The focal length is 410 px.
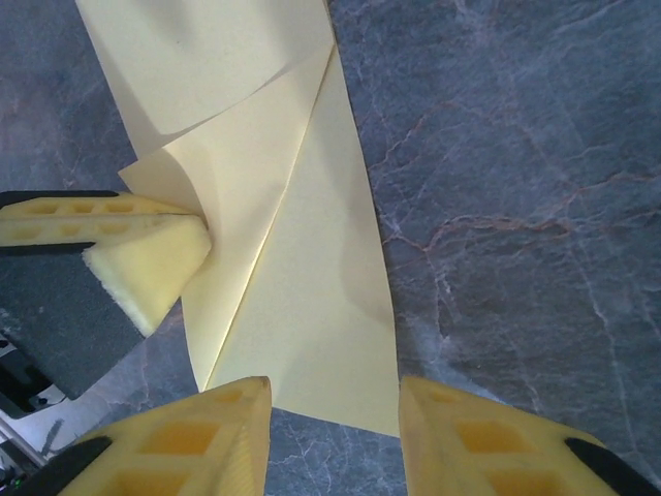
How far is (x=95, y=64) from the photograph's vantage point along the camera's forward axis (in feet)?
0.566

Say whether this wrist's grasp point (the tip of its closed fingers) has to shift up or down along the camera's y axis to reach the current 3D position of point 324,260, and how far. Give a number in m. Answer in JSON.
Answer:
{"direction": "up", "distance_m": 0.030}

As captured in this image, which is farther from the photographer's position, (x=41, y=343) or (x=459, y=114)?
(x=41, y=343)

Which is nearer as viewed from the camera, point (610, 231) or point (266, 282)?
point (610, 231)

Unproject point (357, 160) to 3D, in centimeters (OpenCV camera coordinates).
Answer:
(0.6, -2.2, 10.5)

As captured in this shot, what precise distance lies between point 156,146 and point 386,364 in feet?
0.392

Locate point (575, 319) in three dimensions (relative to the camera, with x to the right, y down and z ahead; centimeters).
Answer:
(5.0, 1.5, 8.2)

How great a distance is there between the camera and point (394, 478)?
12.1 centimetres

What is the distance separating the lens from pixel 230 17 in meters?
0.121

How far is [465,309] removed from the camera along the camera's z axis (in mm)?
96

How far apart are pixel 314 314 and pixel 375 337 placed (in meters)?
0.022

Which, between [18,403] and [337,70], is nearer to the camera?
[337,70]

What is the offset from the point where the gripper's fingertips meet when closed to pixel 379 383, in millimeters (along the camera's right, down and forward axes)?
(13, 5, 23)

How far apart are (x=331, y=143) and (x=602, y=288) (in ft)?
0.234

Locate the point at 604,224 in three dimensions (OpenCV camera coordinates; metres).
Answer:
(0.051, -0.004, 0.076)

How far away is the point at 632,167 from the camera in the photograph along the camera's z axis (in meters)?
0.072

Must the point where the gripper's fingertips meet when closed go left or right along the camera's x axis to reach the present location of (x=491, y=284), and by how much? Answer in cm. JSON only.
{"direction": "right", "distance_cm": 3.5}

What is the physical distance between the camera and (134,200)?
0.147 m

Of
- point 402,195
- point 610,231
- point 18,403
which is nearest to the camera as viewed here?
point 610,231

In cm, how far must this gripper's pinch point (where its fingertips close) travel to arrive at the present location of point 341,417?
4.1

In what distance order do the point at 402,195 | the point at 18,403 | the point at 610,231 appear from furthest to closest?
1. the point at 18,403
2. the point at 402,195
3. the point at 610,231

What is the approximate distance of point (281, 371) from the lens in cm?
14.1

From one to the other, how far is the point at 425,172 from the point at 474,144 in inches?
0.51

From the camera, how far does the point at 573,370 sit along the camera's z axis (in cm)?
8.5

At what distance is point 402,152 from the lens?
97 millimetres

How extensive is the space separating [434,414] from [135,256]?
0.311 ft

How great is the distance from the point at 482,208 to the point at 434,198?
0.038 ft
